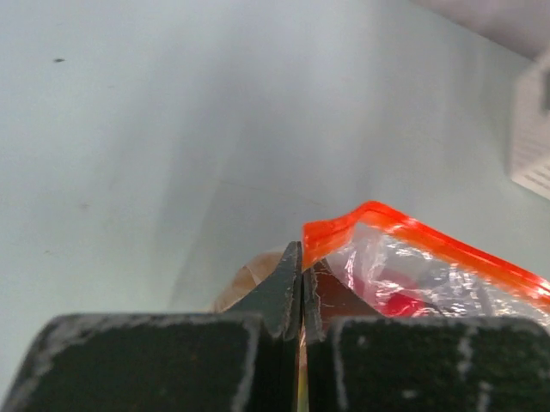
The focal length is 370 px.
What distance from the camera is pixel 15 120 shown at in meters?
0.35

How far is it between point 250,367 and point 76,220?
13.43 inches

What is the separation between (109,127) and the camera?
1.214 ft

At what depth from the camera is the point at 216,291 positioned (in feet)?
1.11

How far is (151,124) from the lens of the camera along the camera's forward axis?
0.38m

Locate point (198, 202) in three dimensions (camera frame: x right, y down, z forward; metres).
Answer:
(-0.072, -0.003, 0.363)

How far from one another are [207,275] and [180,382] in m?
0.32

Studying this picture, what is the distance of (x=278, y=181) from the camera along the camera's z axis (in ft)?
1.28

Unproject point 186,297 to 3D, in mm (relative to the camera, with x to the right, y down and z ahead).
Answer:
(-76, 80, 330)

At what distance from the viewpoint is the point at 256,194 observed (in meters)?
0.38

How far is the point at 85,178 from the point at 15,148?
62 millimetres

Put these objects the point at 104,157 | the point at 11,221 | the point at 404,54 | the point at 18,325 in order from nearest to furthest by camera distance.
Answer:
the point at 18,325 < the point at 11,221 < the point at 104,157 < the point at 404,54

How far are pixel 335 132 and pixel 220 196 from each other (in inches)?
6.27

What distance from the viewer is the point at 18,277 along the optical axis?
1.009ft

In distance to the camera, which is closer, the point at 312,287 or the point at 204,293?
the point at 312,287

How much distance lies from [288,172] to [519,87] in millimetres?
402

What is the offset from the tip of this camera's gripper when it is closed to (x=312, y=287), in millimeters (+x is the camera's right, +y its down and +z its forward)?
(-2, 3, -51)

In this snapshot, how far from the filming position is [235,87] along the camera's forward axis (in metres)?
0.42

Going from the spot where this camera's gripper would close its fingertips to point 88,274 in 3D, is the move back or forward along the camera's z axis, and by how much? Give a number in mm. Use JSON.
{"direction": "forward", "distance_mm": 171}

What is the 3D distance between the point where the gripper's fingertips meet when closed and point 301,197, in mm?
244

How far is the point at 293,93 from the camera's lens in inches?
17.24

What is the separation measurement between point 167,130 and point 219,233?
0.12m

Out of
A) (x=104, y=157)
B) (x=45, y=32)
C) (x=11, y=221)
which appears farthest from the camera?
(x=45, y=32)

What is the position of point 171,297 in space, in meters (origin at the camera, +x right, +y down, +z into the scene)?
(-0.088, 0.079, 0.327)

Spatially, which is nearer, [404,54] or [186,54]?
[186,54]

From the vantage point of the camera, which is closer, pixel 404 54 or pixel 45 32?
pixel 45 32

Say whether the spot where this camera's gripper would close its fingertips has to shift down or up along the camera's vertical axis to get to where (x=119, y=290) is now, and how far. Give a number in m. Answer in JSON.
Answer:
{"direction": "down", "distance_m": 0.052}
